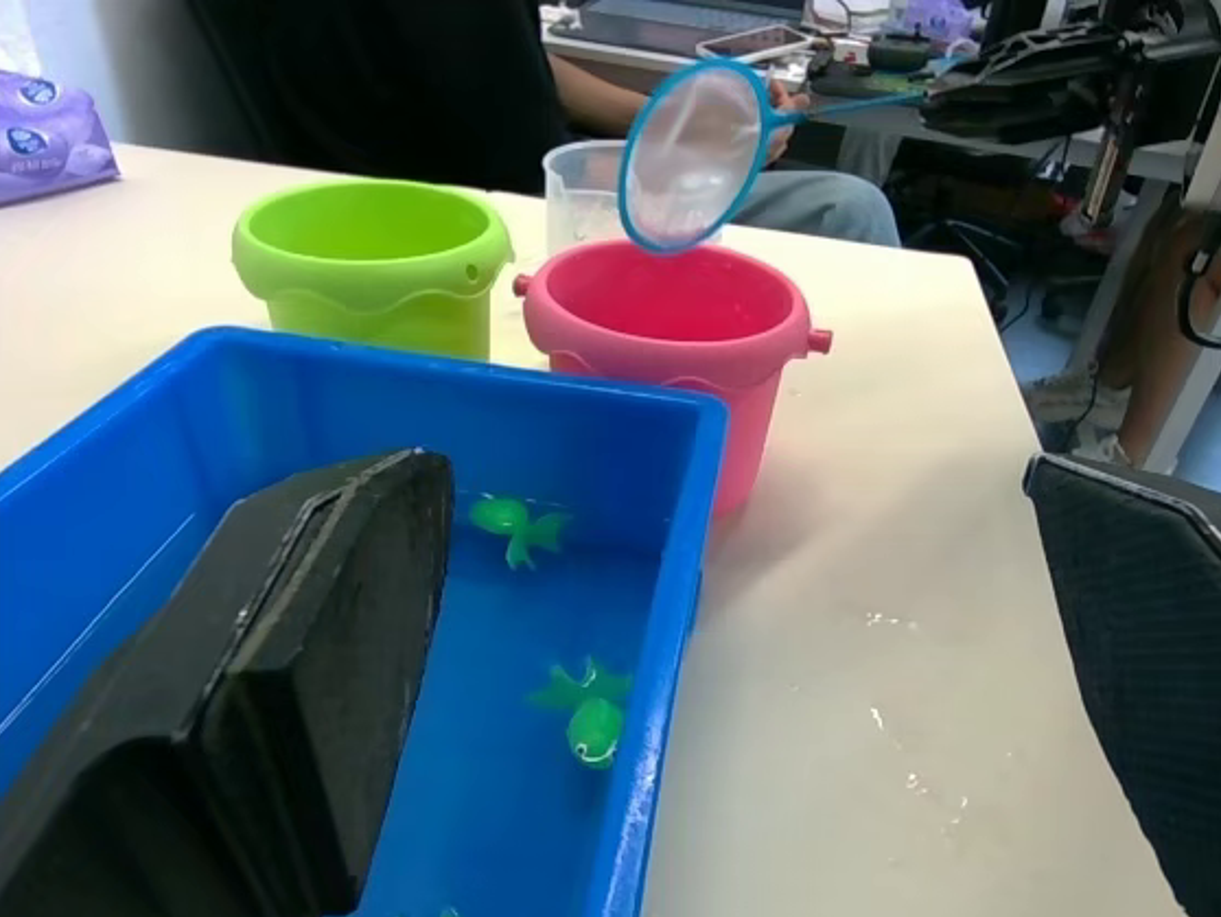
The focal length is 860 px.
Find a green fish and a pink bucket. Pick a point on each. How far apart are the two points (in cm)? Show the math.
Green fish: at (499, 515), depth ~ 31.2 cm
Pink bucket: at (703, 318), depth ~ 37.9 cm
Gap across the image ~ 11.4 cm
Depth gap = 37.9 - 31.2 = 6.7 cm
Total distance = sqrt(gap across the image**2 + depth gap**2) = sqrt(11.4**2 + 6.7**2) = 13.2 cm
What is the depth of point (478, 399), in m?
0.30
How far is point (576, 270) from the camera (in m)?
0.35
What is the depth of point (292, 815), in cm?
6.2
